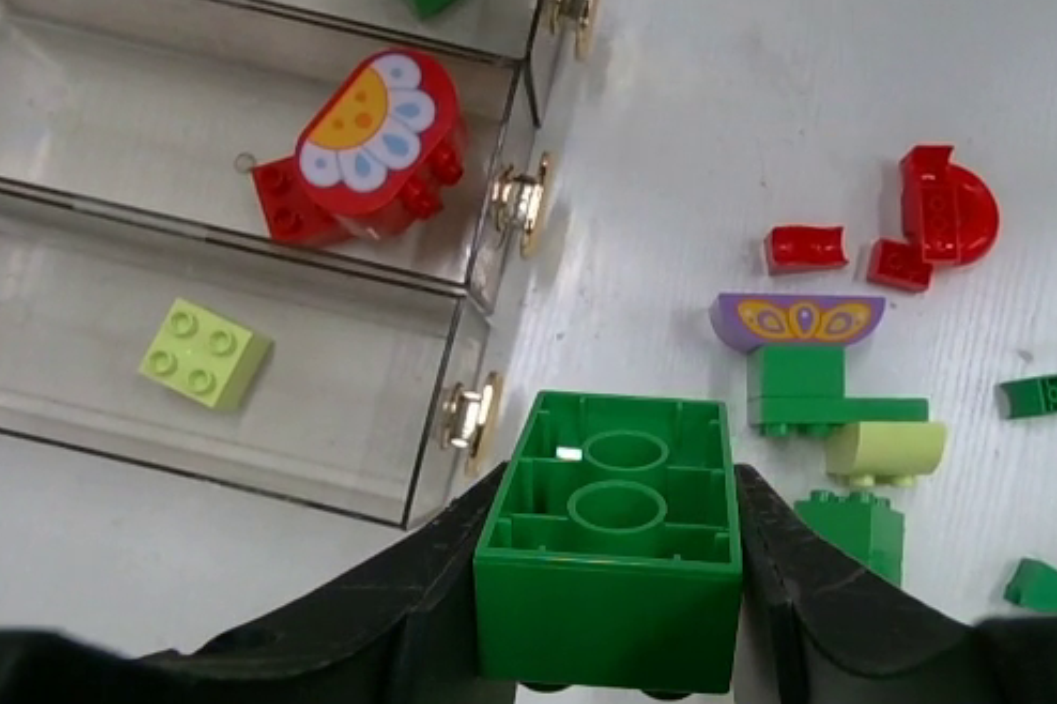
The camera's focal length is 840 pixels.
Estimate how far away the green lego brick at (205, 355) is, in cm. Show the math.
Actual size ≈ 3.0 cm
Opposite edges: (186, 394), (223, 319)
Size in the image = sqrt((223 - 186)^2 + (394 - 319)^2) = 84 px
Depth = focal length * actual size / size in the image = 840 * 3.0 / 84 = 30.0 cm
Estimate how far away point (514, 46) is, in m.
0.345
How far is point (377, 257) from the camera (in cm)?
32.9
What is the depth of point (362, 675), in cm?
6.5
